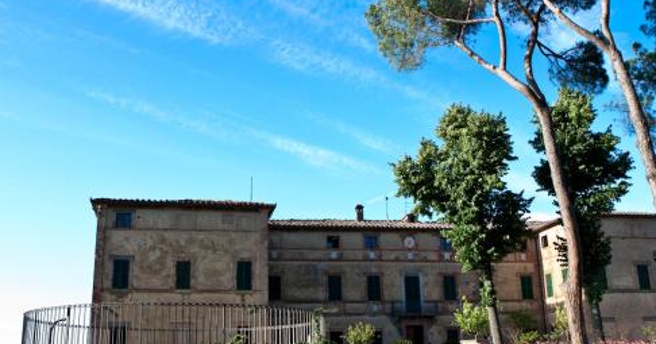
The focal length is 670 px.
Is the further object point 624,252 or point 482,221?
point 624,252

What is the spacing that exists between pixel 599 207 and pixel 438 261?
30.5 feet

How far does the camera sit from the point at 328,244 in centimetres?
3127

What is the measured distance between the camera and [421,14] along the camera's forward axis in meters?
21.8

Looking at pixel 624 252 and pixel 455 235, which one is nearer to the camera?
pixel 455 235

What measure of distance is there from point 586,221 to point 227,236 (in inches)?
558

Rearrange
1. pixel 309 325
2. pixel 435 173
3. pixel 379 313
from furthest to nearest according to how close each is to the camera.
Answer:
pixel 379 313, pixel 435 173, pixel 309 325

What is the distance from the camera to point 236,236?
28.5 meters

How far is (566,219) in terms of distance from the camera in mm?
18926

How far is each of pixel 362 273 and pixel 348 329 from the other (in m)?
4.25

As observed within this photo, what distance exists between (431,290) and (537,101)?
46.8ft

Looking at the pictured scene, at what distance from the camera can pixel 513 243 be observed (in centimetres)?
2416

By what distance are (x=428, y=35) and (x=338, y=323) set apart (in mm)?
14256

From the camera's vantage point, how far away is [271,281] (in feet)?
99.7

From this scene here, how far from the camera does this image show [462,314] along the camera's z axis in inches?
1081

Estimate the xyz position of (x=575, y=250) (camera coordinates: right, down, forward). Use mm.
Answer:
(6790, 2146, 18683)

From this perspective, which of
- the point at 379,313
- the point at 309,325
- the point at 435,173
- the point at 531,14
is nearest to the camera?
the point at 309,325

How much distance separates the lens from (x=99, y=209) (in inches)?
1084

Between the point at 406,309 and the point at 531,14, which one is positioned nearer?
the point at 531,14

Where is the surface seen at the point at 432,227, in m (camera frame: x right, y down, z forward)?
(4.95, 2.62, 32.04)

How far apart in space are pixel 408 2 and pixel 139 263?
15.0 metres

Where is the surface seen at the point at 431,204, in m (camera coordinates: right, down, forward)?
(3.88, 1.22, 25.42)

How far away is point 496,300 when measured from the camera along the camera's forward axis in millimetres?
23652
